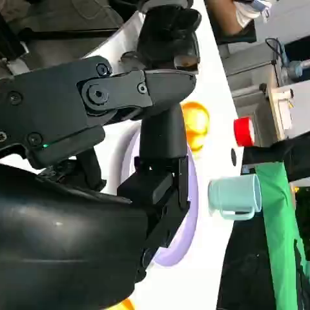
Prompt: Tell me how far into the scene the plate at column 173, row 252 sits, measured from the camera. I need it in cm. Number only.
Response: 34.1

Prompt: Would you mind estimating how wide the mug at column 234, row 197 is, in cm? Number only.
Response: 10.7

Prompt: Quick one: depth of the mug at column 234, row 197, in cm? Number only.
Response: 50.8

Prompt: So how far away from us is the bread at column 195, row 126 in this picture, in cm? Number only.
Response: 43.3

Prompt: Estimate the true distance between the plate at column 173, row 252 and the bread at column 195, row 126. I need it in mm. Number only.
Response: 209

